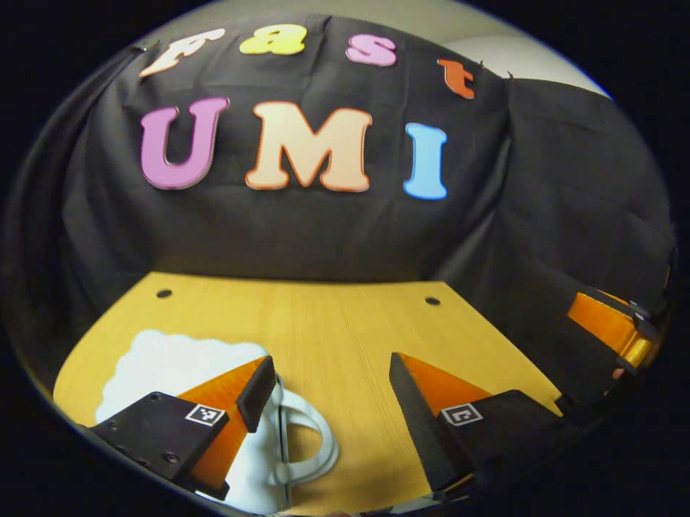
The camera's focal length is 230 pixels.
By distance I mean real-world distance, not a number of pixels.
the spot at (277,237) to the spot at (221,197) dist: 20 cm.
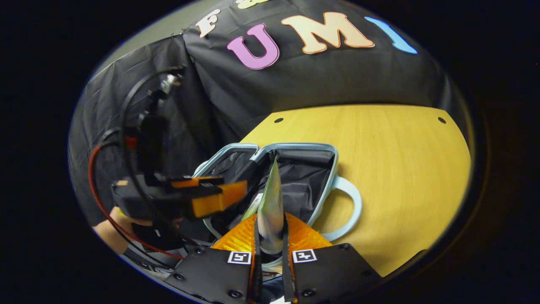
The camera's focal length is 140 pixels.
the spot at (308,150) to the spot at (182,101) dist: 77 cm.
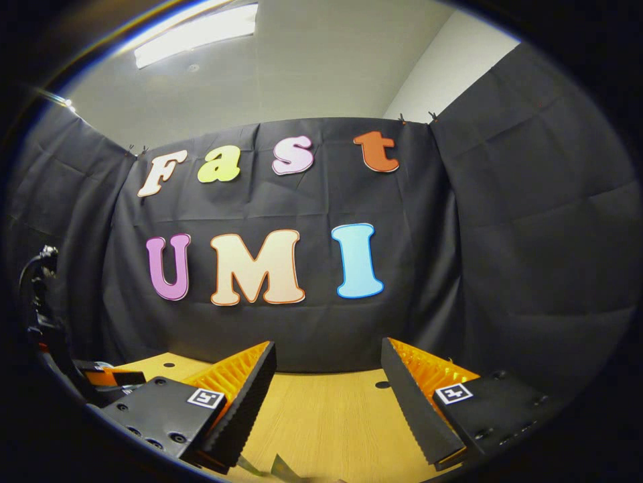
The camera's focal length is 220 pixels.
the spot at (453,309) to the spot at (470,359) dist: 28 cm.
